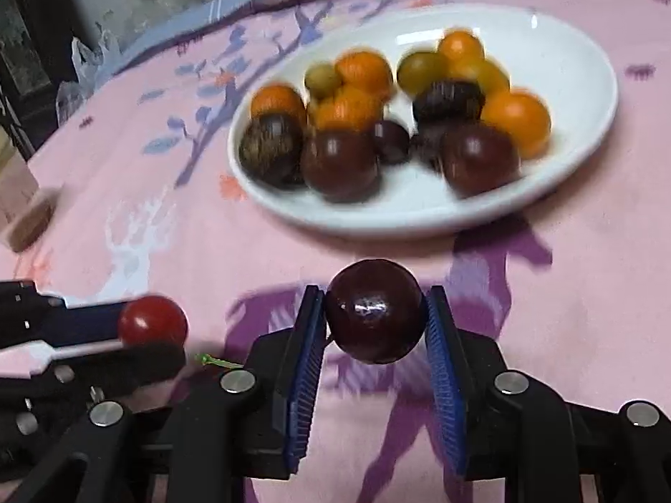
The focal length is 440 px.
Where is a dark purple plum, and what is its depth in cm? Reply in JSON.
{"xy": [375, 311], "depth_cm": 11.2}
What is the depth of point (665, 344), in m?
0.142
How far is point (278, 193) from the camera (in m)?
0.257
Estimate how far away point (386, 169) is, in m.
0.262
